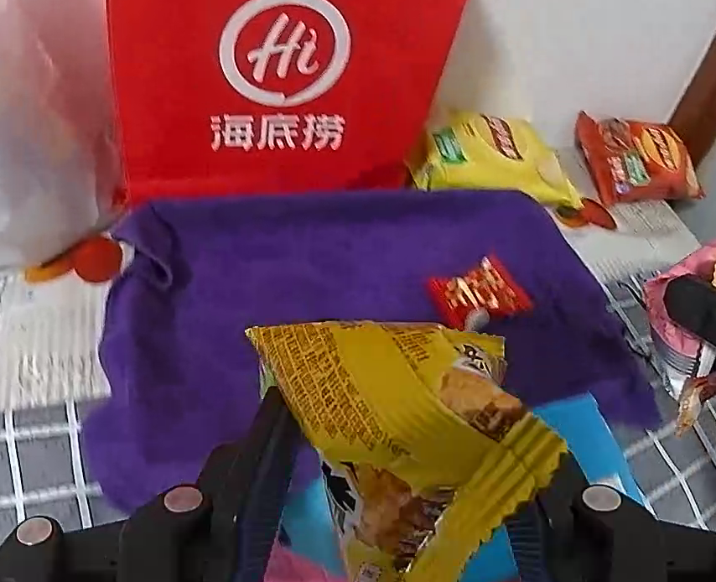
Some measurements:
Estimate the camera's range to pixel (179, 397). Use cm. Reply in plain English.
From where the picture was taken, pixel (179, 397) is about 28 centimetres away.

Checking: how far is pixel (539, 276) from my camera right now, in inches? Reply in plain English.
The distance between the lens and pixel (539, 276) is 16 inches.

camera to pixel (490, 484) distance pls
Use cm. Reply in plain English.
From where the picture was taken, pixel (490, 484) is about 8 centimetres away.

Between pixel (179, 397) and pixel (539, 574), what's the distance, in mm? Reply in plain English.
The straight-line distance between pixel (179, 397) and pixel (539, 574) is 253 millimetres.

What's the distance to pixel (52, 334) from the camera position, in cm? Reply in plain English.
The z-distance from the camera to pixel (52, 334) is 31 centimetres.

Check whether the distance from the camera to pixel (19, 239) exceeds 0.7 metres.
no

